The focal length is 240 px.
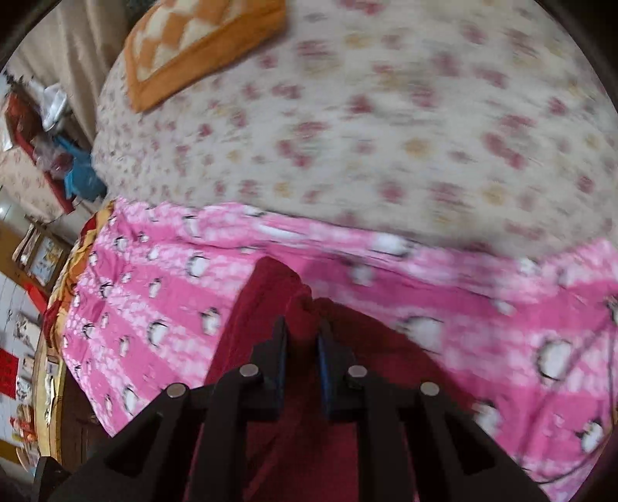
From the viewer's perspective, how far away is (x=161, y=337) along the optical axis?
1.079 feet

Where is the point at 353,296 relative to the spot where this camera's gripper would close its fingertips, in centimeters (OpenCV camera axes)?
(6.3, 0.1, 14.2)

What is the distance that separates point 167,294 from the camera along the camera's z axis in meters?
0.39

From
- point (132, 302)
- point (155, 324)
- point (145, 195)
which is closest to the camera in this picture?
point (155, 324)

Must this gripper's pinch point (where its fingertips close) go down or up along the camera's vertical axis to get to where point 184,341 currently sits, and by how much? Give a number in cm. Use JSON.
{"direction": "down", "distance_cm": 8.0}

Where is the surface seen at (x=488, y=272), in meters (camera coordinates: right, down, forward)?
(0.209, 0.009, 0.200)

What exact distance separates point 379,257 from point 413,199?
0.251 ft

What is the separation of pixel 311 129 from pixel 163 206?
1.118 feet

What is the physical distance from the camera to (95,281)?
0.49 m

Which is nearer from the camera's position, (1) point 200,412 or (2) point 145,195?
(1) point 200,412

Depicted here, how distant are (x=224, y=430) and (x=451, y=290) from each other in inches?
10.56

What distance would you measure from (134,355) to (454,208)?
0.52 m

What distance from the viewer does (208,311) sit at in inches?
13.19

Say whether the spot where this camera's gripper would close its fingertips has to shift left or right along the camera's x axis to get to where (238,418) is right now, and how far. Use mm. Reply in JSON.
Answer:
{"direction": "left", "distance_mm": 18}

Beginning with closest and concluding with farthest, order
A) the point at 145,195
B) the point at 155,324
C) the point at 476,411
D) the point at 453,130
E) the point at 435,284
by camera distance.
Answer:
the point at 476,411 → the point at 453,130 → the point at 435,284 → the point at 155,324 → the point at 145,195

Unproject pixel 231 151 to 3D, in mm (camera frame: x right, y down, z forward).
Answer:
(-102, -172, 321)

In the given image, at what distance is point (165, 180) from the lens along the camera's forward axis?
0.43m

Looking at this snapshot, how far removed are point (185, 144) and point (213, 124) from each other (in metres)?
0.08

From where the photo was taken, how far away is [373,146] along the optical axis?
8.99 inches

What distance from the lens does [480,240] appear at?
0.640ft

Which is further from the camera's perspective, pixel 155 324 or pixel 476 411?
pixel 155 324

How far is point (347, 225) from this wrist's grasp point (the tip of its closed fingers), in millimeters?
165

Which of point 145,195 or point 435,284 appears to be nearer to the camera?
point 435,284

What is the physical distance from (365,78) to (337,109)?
5.4cm

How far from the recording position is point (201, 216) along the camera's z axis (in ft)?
1.13

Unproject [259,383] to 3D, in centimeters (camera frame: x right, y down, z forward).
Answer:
(-1.3, 4.0, 7.2)

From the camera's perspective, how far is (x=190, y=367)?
286mm
